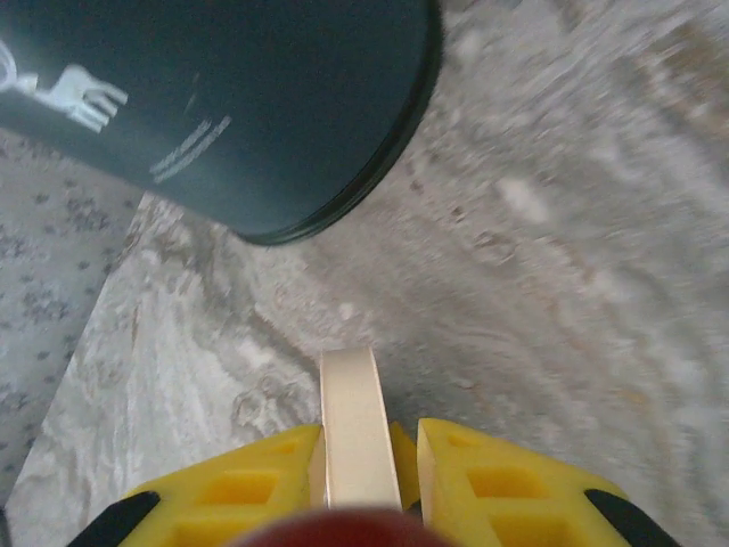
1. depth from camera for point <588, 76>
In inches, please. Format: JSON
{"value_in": 8.2}
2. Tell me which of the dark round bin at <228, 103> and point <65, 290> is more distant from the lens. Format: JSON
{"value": "point <65, 290>"}
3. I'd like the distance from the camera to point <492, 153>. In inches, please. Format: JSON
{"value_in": 9.0}
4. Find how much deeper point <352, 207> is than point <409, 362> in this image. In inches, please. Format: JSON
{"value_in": 2.2}
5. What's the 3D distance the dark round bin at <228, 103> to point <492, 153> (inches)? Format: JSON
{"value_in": 5.2}
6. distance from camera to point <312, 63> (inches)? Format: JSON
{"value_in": 8.6}
